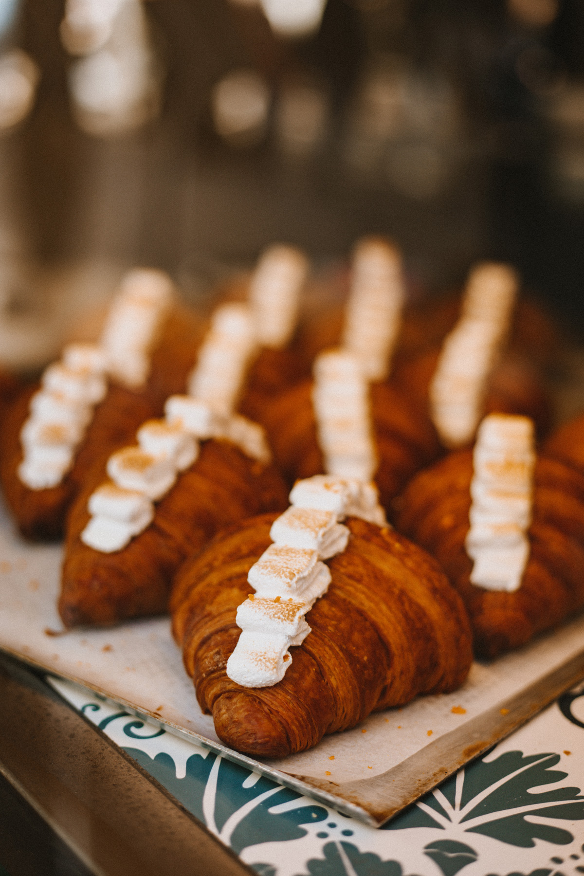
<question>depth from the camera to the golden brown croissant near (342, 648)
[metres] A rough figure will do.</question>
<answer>0.48 m</answer>
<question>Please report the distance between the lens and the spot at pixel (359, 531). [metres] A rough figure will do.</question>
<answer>0.52 m</answer>
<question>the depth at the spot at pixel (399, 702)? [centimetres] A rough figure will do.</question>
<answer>50 cm</answer>
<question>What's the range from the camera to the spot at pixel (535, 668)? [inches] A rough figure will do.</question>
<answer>21 in</answer>
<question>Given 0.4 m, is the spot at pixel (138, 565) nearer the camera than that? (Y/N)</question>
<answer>N</answer>
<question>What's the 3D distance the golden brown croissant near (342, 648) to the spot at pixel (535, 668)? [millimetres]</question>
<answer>104 mm</answer>
